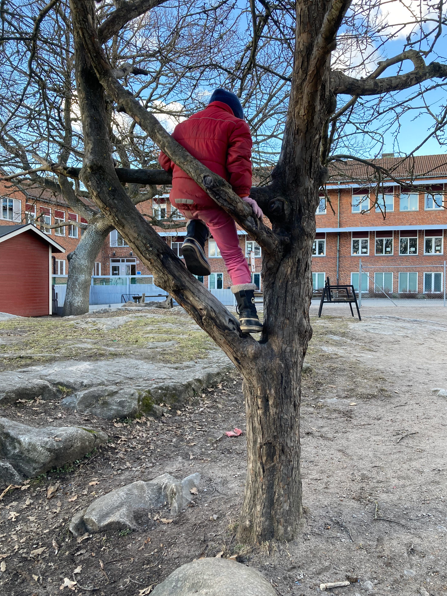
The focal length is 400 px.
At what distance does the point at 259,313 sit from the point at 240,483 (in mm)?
11014

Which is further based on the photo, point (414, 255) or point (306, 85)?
point (414, 255)

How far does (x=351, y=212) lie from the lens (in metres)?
30.5

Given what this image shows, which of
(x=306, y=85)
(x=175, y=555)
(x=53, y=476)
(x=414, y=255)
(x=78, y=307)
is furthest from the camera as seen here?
(x=414, y=255)

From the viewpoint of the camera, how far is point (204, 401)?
5581 mm

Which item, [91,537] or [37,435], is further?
[37,435]

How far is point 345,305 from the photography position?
22.0 meters

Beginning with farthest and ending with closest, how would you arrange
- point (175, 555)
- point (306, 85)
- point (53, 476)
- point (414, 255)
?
point (414, 255), point (53, 476), point (175, 555), point (306, 85)

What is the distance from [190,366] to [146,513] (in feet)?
11.3

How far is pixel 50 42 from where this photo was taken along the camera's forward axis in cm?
352

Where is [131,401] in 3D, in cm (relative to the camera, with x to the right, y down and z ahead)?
(-108, 123, 477)

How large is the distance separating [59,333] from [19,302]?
35.6ft

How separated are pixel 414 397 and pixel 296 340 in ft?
14.4

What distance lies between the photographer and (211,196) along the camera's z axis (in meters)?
2.00

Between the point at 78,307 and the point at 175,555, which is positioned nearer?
the point at 175,555

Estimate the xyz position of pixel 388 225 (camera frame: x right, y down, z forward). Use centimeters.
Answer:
(1330, -583, 3234)

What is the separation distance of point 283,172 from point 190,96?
10.4ft

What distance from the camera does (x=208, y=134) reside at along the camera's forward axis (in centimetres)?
233

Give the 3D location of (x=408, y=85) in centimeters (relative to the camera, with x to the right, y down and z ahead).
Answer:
(124, -141, 268)

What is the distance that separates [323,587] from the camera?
2.26 m

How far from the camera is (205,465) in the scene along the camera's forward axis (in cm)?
386

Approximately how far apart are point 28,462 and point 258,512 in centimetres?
209

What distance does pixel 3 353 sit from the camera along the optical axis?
20.8 feet
